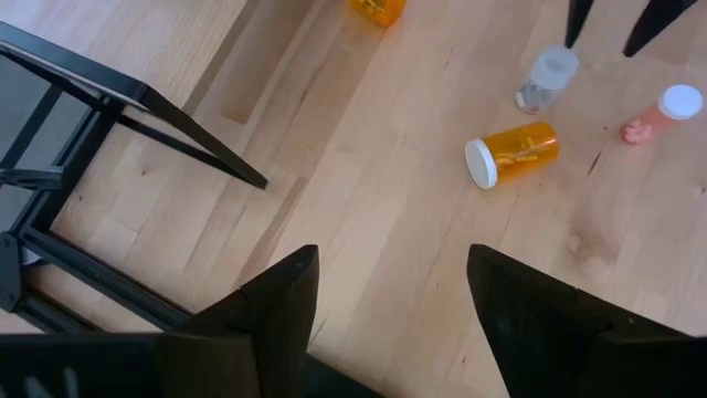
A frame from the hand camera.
Of pixel x=540, y=323 and pixel x=572, y=188, the one sitting further away is pixel x=572, y=188.
Of pixel x=118, y=324 and pixel x=41, y=105, the one sitting further away is pixel x=41, y=105.
